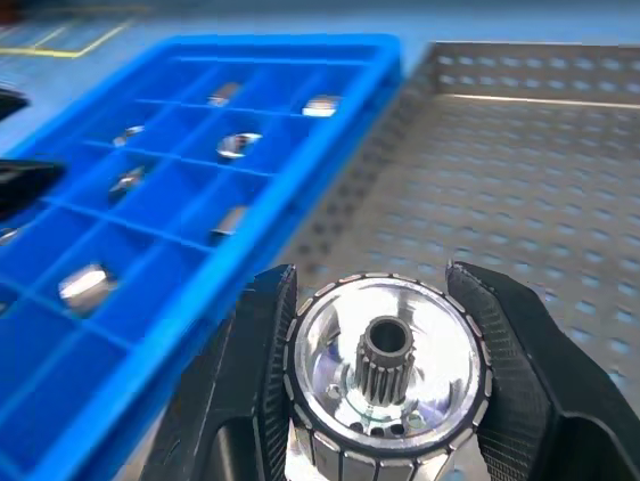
Query: Give the depth of the spot at pixel x=523, y=375 relative to the camera. Give it in mm. Answer in a sentence.
Result: From the viewpoint of this photo, the spot at pixel x=523, y=375 is 67 millimeters away.
Query: what's the gap in depth from the spot at pixel x=541, y=342 to the spot at pixel x=361, y=163
Give it in mm. Answer in a sentence.
Result: The front-to-back separation from the spot at pixel x=541, y=342 back to the spot at pixel x=361, y=163 is 217 millimeters.
Query: Say the depth of the spot at pixel x=516, y=459. Give it in mm. Answer in a sentence.
Result: Relative to the camera, the spot at pixel x=516, y=459 sits at a depth of 69 millimeters.
Query: Depth-wise, the spot at pixel x=419, y=261 or the spot at pixel x=418, y=394: which comes first? Answer in a sentence.
Result: From the camera's viewpoint, the closer of the spot at pixel x=419, y=261 and the spot at pixel x=418, y=394 is the spot at pixel x=418, y=394.
Query: Please give distance of the spot at pixel x=516, y=459 from the spot at pixel x=419, y=261. Give it in mm. Answer in a sentence.
Result: The spot at pixel x=516, y=459 and the spot at pixel x=419, y=261 sit about 194 millimeters from each other.
Query: how far the spot at pixel x=425, y=65 from the spot at pixel x=418, y=394
Give it in mm. Answer in a sentence.
Result: The spot at pixel x=425, y=65 and the spot at pixel x=418, y=394 sit about 325 millimeters from each other.
Query: Work out how far the spot at pixel x=425, y=65 is from the camera's viewpoint. Give it in mm. Answer in a sentence.
Result: Along the camera's viewing axis, the spot at pixel x=425, y=65 is 350 millimeters out.
